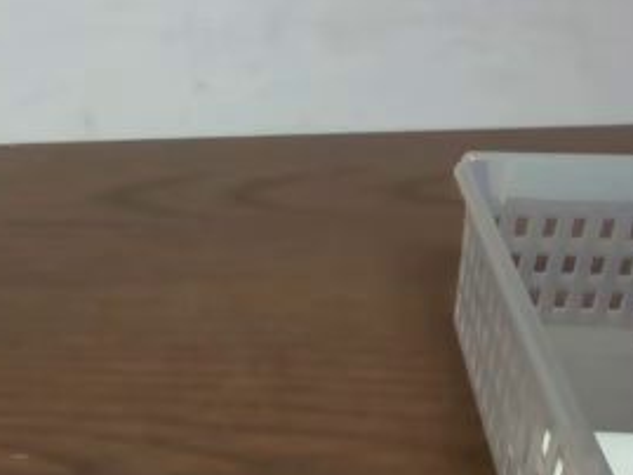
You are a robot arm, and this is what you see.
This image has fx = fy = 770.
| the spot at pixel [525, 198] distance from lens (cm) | 39 |
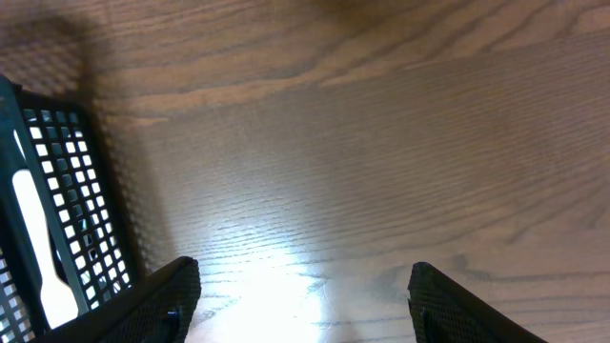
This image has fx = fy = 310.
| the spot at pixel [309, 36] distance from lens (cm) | 27 |
